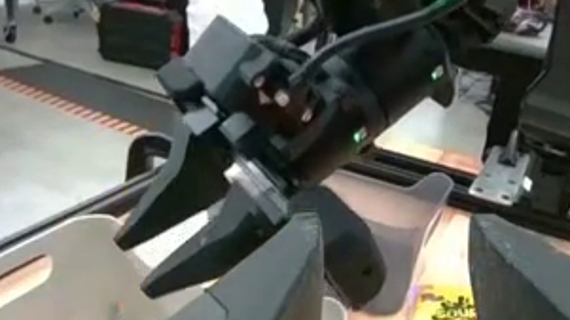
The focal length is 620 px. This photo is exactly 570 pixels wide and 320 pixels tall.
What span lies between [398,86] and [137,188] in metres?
0.36

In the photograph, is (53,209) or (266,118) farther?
(53,209)

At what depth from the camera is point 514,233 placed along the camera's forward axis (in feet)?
0.30

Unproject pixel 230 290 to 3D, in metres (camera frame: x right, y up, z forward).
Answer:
(-0.007, -0.016, 0.077)

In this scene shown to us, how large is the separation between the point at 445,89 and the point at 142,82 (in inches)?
145.27

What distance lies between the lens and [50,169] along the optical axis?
8.657ft

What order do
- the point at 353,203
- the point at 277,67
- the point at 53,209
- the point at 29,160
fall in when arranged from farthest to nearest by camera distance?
the point at 29,160 > the point at 53,209 > the point at 353,203 > the point at 277,67

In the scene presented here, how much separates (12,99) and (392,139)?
299.5cm

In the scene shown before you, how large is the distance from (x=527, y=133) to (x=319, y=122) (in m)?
0.40

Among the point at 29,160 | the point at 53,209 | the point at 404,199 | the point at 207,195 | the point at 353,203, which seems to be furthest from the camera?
the point at 29,160

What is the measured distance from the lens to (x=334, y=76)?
0.32 meters

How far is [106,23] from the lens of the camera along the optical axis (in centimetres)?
416.7

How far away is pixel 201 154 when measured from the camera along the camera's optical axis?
34.7cm

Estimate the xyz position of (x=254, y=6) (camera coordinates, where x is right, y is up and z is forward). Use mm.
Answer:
(-179, 945, 3765)

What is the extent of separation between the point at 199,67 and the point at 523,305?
251mm

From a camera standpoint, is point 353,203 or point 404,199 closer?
point 404,199

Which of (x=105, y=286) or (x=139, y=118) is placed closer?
(x=105, y=286)

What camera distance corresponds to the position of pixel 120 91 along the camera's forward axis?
368.3 centimetres

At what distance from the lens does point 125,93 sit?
3.66 metres

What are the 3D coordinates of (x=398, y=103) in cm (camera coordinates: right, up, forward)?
(6.3, 3.2, 33.6)

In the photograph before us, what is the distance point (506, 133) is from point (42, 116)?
2.74m

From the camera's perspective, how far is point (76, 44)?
14.808ft

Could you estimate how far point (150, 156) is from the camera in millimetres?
687
